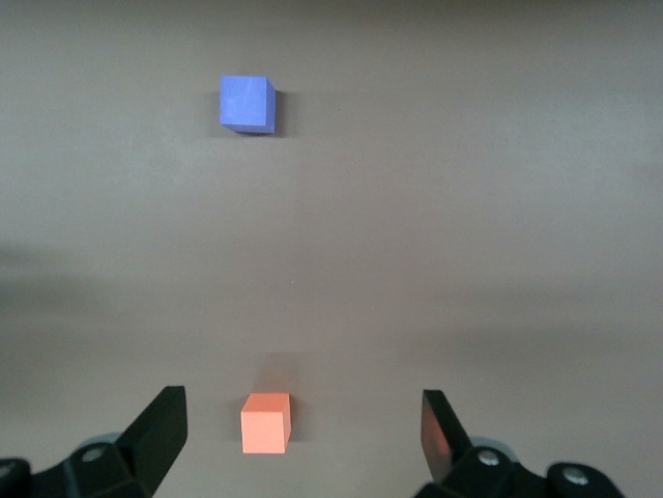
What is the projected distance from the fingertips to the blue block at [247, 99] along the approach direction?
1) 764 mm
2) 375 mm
2)
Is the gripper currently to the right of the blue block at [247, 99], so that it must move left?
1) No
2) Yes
2)
